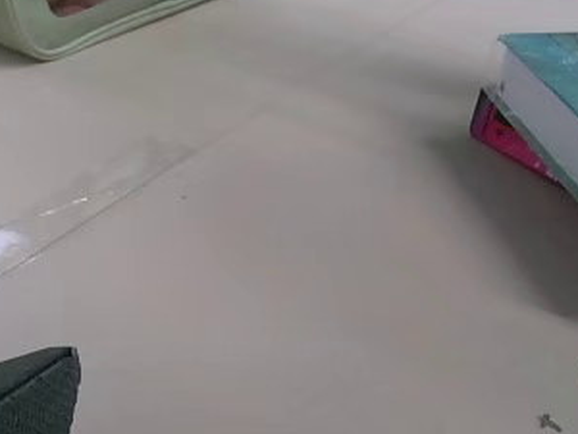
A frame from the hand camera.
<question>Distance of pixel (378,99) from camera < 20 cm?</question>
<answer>nope</answer>
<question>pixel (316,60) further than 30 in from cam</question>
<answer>nope</answer>
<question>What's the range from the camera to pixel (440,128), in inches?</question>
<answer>approximately 15.6 in</answer>
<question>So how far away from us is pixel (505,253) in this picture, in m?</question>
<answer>approximately 0.300 m</answer>
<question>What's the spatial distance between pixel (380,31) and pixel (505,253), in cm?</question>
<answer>approximately 26.2 cm</answer>
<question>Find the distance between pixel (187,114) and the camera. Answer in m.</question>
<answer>approximately 0.395 m</answer>
